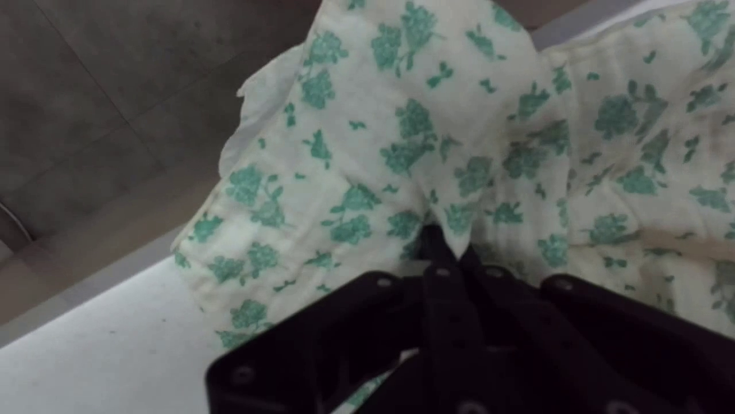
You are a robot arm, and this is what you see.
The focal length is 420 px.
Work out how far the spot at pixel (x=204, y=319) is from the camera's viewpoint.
The spot at pixel (x=204, y=319) sits about 18 centimeters away.
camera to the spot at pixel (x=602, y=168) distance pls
About 15 centimeters from the camera.
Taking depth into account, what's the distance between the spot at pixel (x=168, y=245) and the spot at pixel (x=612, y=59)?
The distance is about 18 centimeters.
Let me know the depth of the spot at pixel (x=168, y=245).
Approximately 18 centimeters.
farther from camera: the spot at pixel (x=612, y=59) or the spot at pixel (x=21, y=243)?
That's the spot at pixel (x=21, y=243).
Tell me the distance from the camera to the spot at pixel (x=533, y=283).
Its depth is about 16 centimeters.
